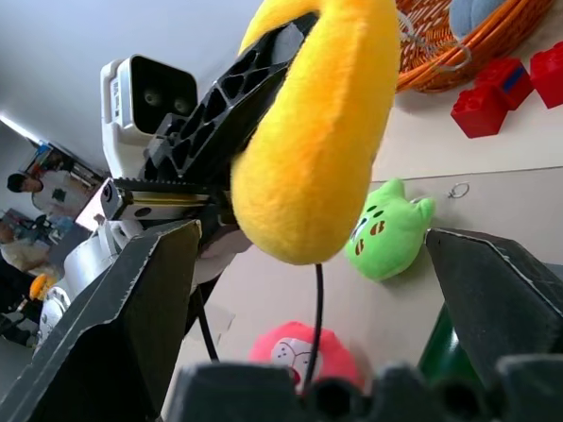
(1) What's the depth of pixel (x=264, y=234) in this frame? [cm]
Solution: Somewhere near 10.6 cm.
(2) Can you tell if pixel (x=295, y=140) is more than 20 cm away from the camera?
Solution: no
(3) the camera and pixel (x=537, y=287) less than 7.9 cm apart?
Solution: yes
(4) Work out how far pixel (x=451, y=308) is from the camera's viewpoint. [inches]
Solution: Somewhere near 3.7 in.
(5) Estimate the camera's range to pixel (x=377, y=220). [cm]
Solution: Roughly 32.7 cm from the viewpoint.
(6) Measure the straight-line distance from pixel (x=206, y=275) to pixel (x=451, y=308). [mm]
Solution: 120 mm or so.
